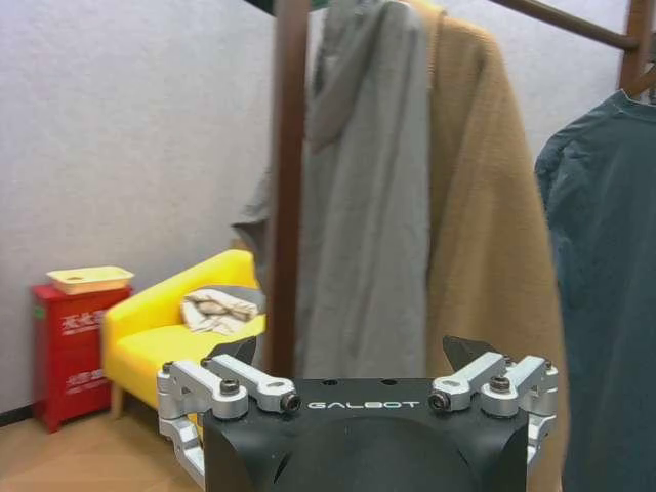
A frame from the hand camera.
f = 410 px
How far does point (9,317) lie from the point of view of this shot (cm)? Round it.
160 centimetres.

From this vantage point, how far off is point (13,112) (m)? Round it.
1.51 metres.

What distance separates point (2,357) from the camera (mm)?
1619 millimetres.

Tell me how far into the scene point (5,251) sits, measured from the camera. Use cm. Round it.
157 centimetres.

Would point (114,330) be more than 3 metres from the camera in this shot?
No.

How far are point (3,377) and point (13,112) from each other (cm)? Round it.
106 centimetres.

